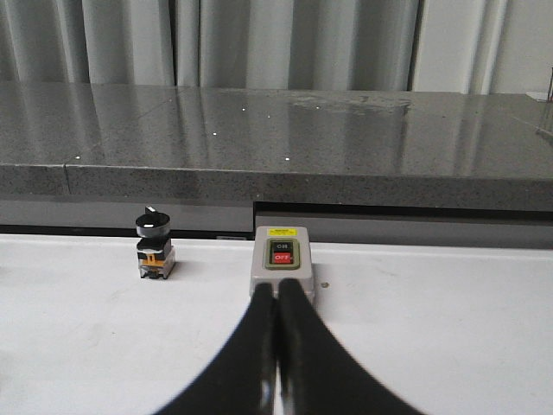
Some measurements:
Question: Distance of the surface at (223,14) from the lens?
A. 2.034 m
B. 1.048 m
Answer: B

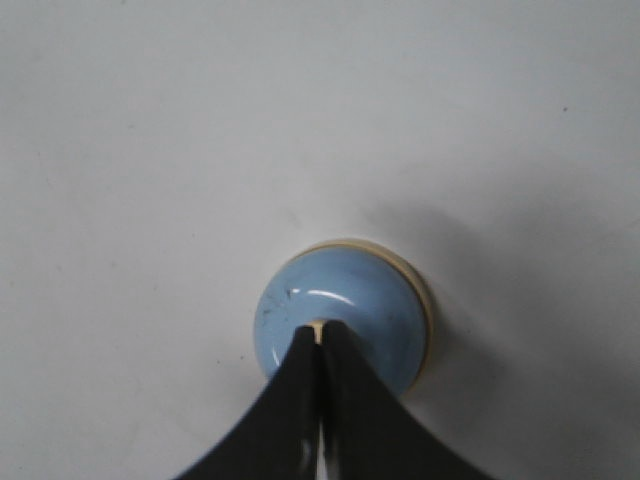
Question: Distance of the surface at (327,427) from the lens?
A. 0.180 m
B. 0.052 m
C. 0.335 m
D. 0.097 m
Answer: D

